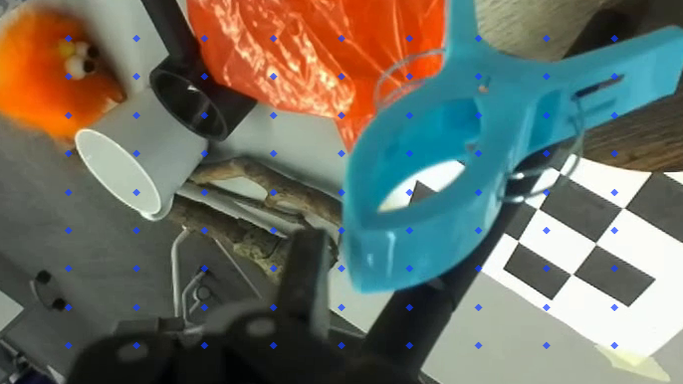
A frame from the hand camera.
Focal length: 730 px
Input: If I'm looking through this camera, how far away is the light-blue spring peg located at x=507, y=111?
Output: 17.8 cm.
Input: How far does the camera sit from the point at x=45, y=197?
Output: 388.3 cm.
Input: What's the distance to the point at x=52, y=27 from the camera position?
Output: 60.9 cm.
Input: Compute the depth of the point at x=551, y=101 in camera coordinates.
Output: 18.4 cm.
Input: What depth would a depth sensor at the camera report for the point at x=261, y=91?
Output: 47.9 cm.
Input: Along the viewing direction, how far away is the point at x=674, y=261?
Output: 40.4 cm.
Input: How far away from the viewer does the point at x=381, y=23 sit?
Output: 38.8 cm.
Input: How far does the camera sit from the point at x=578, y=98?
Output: 18.6 cm.
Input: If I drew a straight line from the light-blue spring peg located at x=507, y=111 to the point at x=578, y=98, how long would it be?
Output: 2.3 cm.
